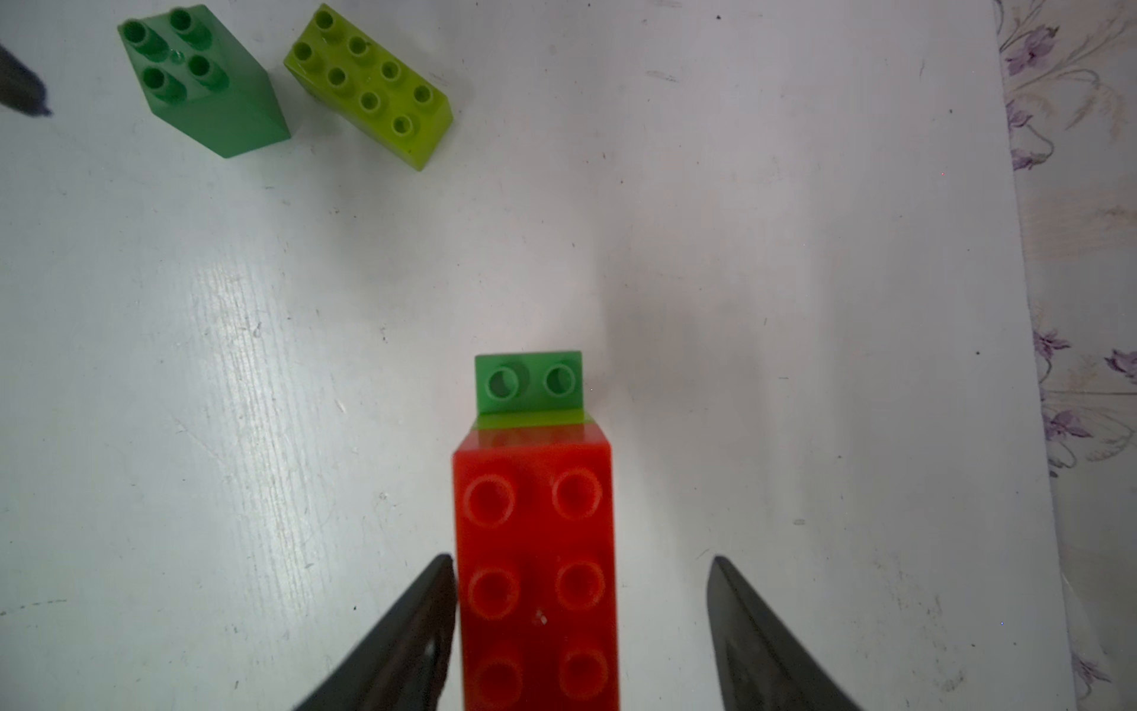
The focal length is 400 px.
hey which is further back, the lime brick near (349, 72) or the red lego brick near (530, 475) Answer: The lime brick
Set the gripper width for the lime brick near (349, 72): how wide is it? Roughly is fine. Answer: 33 mm
